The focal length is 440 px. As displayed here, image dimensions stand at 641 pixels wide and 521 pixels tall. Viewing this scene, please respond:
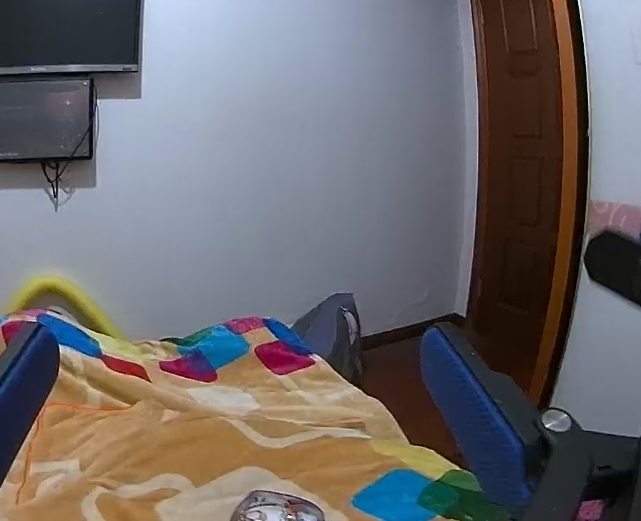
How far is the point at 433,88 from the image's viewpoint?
2.105 meters

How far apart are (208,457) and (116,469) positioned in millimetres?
120

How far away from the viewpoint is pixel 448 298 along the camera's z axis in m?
2.481

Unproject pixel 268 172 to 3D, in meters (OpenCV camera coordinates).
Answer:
(-0.207, -0.357, 1.748)

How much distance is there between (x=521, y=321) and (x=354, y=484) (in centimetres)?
185.9

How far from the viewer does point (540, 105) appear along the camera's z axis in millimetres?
1835

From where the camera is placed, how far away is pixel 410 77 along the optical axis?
6.624 ft

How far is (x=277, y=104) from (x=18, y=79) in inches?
39.85

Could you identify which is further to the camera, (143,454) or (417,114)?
(417,114)

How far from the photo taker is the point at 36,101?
117.7 centimetres

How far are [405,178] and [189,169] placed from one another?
106.5cm

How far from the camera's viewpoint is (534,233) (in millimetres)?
1981

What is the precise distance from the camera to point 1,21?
1038mm

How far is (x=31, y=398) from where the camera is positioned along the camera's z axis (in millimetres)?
88

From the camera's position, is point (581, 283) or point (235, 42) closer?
point (581, 283)

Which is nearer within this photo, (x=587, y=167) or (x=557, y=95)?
(x=587, y=167)

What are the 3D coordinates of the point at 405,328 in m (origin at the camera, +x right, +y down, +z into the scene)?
(0.468, 0.373, 2.345)

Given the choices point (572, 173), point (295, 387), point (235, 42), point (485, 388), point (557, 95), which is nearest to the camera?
point (485, 388)

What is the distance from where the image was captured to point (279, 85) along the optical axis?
66.47 inches

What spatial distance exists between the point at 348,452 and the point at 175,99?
138.8cm

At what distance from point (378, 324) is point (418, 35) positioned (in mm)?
1481

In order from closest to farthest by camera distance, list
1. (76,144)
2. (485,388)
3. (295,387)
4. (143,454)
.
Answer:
(485,388) < (143,454) < (295,387) < (76,144)

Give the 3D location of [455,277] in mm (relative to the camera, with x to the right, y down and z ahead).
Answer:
(782, 110, 2470)
